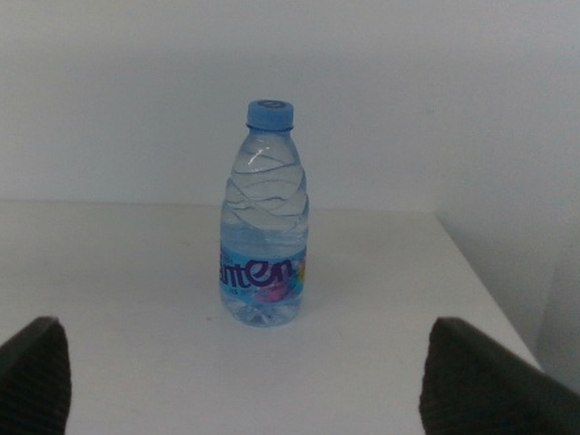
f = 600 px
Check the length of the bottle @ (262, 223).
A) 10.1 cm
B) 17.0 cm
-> B
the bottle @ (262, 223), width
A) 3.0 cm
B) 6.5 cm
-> B
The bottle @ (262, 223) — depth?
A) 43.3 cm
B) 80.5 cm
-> A
